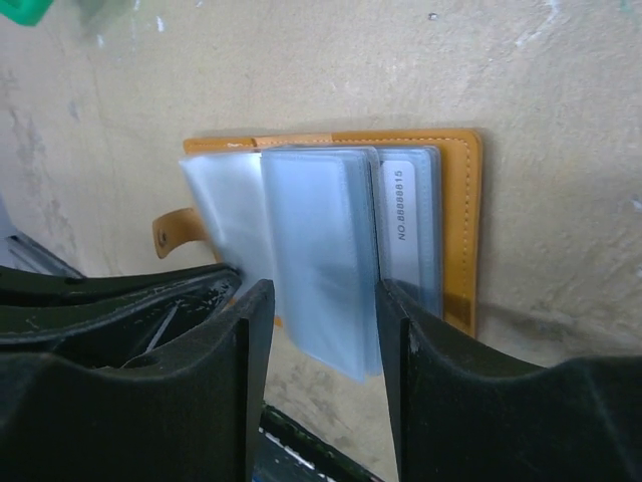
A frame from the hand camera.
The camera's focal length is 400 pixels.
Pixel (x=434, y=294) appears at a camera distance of 14.1 cm.
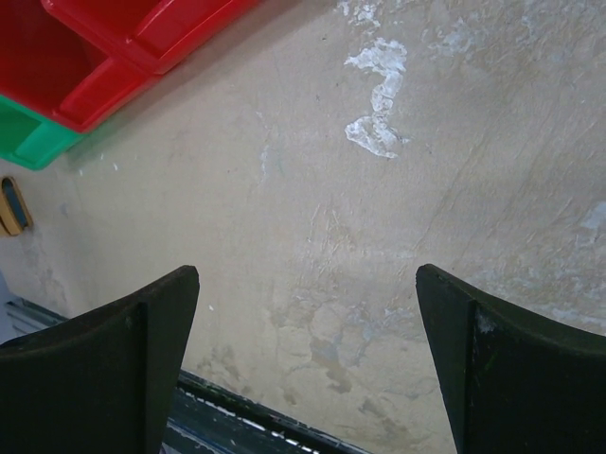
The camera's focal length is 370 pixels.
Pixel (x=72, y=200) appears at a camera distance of 43.0 cm.
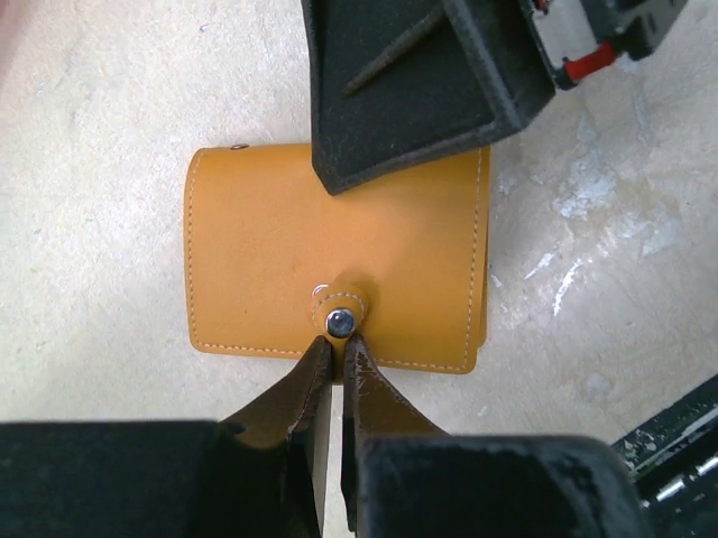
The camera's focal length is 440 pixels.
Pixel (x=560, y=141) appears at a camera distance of 15.5 cm.
